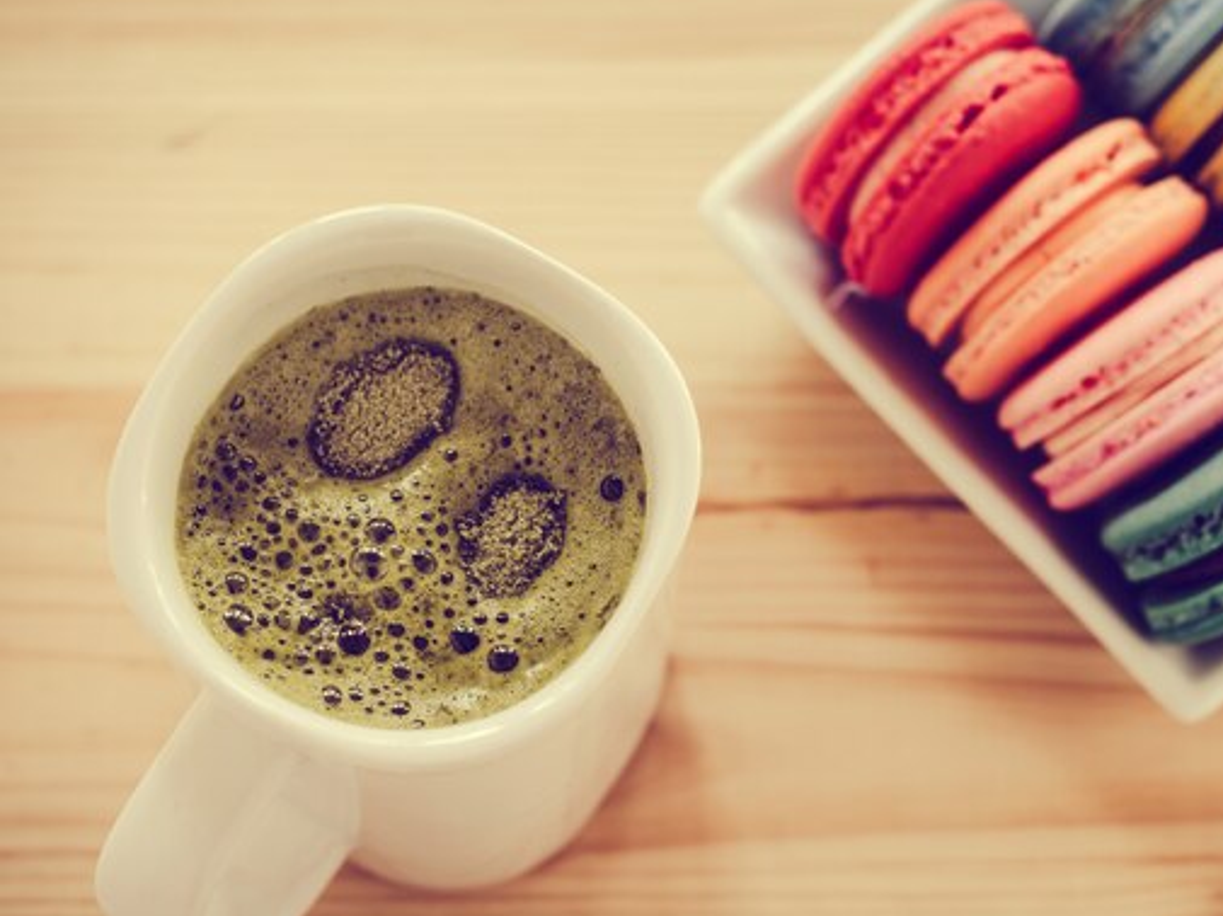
Query: Is the distance from the camera to the surface at column 110, row 202 greater than the distance to the white ceramic mug located at column 335, row 774?
Result: yes
Query: Straight-line distance, the white ceramic mug located at column 335, row 774 to the mug rim located at column 296, row 718?
Result: 1.6 cm
Query: Which lies at the greater depth: the surface at column 1214, row 580 or the mug rim located at column 296, row 718?
Result: the surface at column 1214, row 580
